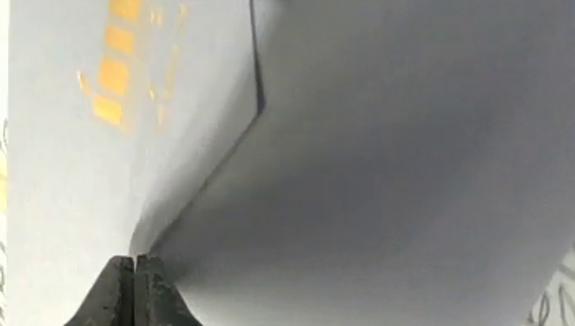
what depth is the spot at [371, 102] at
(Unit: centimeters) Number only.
11.8

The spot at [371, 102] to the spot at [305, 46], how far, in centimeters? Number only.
1.4

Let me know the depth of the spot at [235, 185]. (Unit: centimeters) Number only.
13.6

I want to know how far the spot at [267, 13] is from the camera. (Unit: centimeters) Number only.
11.8

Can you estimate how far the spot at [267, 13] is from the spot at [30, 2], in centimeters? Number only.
5.3

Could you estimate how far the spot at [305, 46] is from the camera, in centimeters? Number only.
11.8

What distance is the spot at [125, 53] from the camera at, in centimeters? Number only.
13.3

